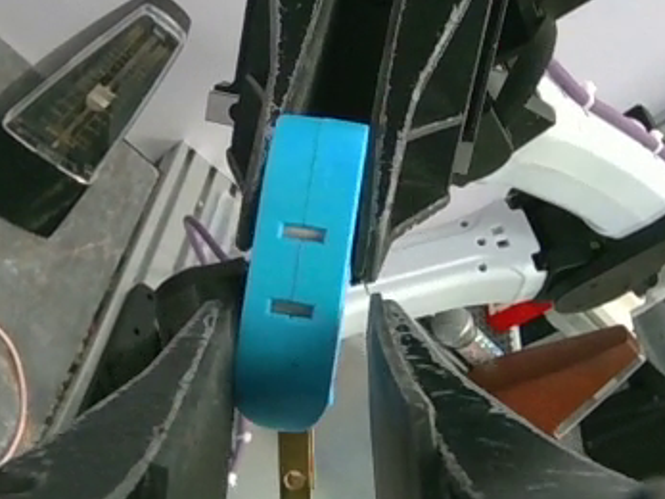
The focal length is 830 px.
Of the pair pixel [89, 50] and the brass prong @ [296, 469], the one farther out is pixel [89, 50].
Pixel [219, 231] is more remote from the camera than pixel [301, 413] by 68.0 centimeters.
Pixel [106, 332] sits 64.6 centimeters from the camera.
